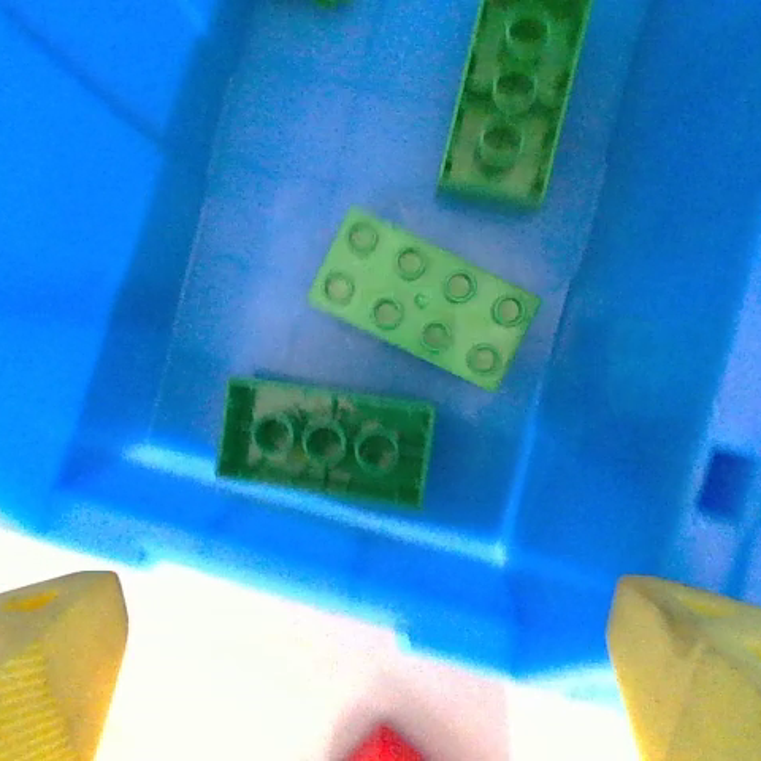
If you rotated the image a half turn, which side of the long green lego @ (x=527, y=40) would the green brick @ (x=397, y=286) be on, right or left?
right
Name the side of the long green lego @ (x=527, y=40) where the green brick @ (x=397, y=286) is, right or left.
left
